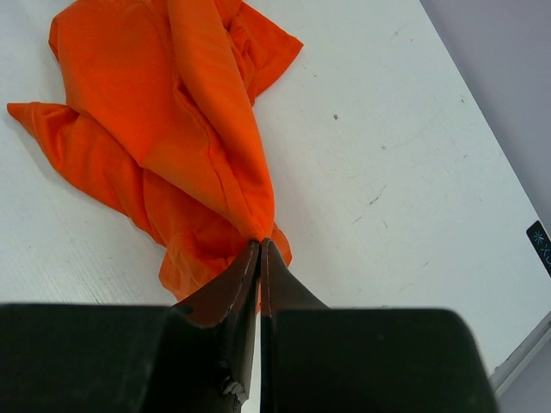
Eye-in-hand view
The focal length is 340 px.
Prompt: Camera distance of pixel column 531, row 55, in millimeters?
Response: 410mm

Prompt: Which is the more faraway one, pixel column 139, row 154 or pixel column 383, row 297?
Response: pixel column 383, row 297

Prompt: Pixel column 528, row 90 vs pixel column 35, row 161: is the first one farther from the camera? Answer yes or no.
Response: yes

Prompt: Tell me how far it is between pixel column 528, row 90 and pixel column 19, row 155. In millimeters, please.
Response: 588mm

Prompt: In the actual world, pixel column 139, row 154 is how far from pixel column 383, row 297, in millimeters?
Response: 309mm

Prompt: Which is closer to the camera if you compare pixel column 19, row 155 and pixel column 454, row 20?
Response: pixel column 19, row 155

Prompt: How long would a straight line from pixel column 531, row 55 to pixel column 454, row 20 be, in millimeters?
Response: 111mm

